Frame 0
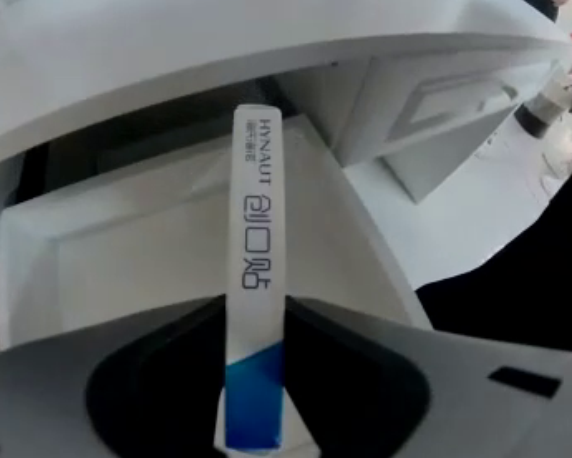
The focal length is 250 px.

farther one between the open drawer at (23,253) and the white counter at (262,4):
the open drawer
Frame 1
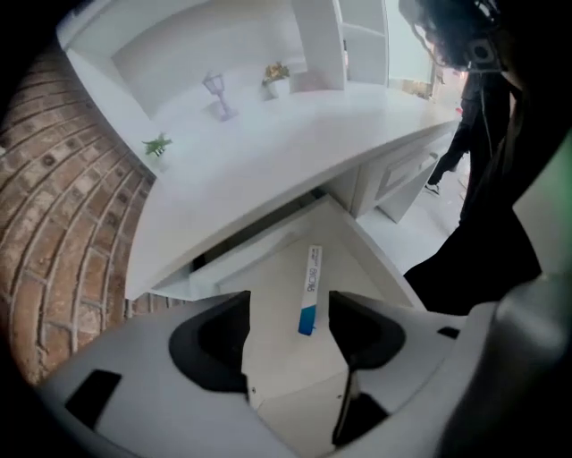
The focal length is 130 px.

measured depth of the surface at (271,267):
11.6 inches
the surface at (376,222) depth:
32.1 inches
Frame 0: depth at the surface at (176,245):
10.2 inches
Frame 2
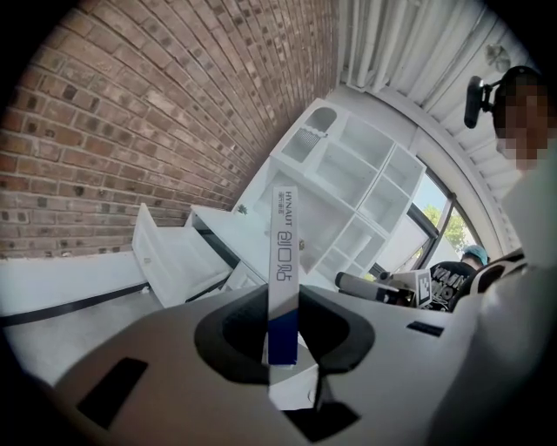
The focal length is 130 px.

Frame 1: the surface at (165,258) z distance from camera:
4.9 inches
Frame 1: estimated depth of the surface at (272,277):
11.2 inches
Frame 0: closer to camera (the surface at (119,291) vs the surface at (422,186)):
the surface at (119,291)
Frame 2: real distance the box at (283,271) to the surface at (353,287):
5.3 inches
